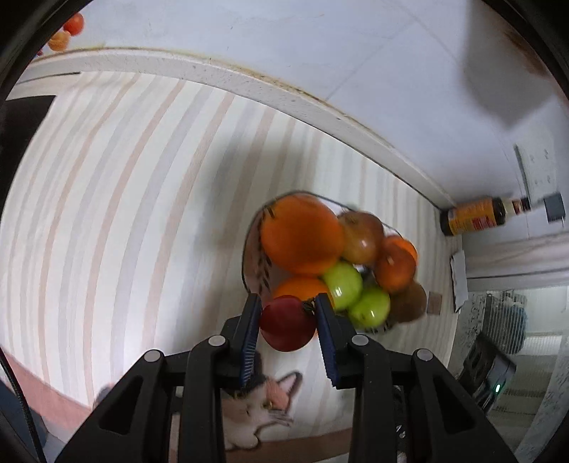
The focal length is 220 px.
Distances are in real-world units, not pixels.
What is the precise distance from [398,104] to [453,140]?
11.6 centimetres

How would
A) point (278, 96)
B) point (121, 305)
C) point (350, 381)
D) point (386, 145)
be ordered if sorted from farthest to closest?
point (386, 145) → point (278, 96) → point (121, 305) → point (350, 381)

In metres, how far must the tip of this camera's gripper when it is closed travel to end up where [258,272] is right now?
0.10

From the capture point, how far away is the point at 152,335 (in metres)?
0.18

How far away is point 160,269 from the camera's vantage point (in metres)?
0.20

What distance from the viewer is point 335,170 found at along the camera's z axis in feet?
1.01

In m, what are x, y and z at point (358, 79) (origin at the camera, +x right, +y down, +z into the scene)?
(0.092, -0.205, 0.208)

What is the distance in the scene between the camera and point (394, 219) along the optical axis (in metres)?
0.35

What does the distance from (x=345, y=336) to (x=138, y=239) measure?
0.21 meters

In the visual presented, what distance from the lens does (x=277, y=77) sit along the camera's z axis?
232 mm

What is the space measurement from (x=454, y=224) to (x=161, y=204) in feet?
1.82

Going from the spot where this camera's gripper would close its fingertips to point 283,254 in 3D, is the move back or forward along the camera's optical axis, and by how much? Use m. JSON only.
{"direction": "forward", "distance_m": 0.058}

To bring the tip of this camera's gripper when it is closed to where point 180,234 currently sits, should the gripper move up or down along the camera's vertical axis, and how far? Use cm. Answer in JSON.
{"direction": "up", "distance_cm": 4.3}

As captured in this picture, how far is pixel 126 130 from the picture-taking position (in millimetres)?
191

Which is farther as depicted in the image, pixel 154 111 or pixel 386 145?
pixel 386 145

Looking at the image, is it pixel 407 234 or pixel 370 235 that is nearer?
pixel 370 235

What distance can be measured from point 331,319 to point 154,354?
0.251 ft

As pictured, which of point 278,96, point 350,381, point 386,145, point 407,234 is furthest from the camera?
point 407,234

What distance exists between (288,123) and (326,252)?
8.09 inches

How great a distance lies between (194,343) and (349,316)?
18.1 centimetres

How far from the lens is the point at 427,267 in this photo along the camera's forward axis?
383mm

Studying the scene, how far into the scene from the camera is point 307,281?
0.639 feet

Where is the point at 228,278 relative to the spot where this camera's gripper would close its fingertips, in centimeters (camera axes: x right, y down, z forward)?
(-6.2, 0.4, 9.7)

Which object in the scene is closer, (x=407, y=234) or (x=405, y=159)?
(x=405, y=159)

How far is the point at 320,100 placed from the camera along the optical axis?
26.3 centimetres

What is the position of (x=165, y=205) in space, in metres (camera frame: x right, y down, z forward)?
(-0.131, -0.040, 0.208)

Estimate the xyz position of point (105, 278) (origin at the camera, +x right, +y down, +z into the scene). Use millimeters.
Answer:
(-191, 39, 170)
